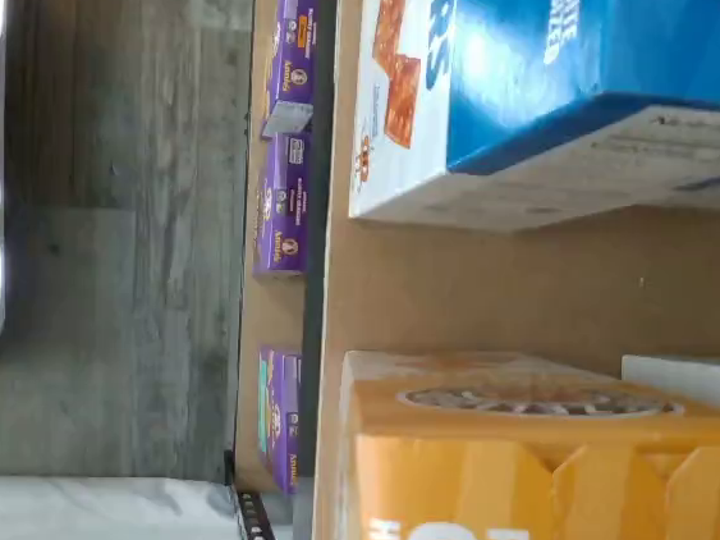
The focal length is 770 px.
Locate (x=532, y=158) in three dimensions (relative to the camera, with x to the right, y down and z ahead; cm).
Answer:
(3.9, -2.5, 17.5)

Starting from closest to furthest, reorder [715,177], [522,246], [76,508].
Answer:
[715,177] → [522,246] → [76,508]

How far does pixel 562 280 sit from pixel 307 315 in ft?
0.402

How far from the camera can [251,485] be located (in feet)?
3.163

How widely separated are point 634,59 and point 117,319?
95.5 centimetres

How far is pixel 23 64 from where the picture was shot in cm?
99.1

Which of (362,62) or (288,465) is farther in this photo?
(288,465)

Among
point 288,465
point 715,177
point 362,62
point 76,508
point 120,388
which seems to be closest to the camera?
point 715,177

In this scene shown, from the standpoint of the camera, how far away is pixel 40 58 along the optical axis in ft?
3.267

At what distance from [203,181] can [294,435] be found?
41.0cm

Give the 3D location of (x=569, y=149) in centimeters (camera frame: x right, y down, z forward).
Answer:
(4.4, -2.5, 16.3)

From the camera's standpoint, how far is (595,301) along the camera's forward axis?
352mm

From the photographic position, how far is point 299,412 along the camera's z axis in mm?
377

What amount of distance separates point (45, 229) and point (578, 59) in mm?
961

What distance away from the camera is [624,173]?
18.6 centimetres

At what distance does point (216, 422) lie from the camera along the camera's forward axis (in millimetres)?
1023

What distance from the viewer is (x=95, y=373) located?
993mm

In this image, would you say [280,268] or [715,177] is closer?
[715,177]

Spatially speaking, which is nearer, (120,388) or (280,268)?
(280,268)

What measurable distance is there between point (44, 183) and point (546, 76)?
95.4 cm

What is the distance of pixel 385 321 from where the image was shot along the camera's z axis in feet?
1.088

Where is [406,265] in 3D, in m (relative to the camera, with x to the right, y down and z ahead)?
(0.020, -0.002, 0.334)

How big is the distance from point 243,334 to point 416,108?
77.0cm
